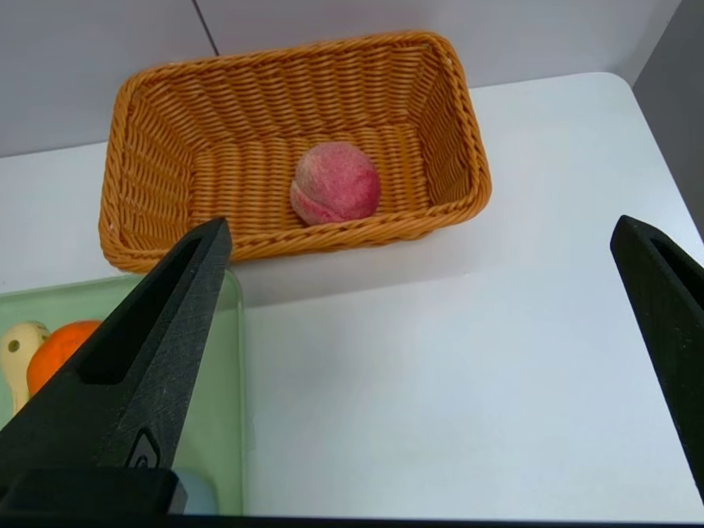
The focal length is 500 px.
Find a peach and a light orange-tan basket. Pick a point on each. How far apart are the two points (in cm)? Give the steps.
Peach: at (336, 184), depth ≈ 38.4 cm
Light orange-tan basket: at (135, 167), depth ≈ 41.1 cm
Difference in the image plane ≈ 17.0 cm
Depth difference = 41.1 − 38.4 = 2.7 cm
Distance = √(difference in the image plane² + depth difference²) = √(17.0² + 2.7²) = 17.2 cm
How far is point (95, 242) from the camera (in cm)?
47.1
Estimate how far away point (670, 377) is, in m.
0.094
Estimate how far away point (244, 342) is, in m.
0.419
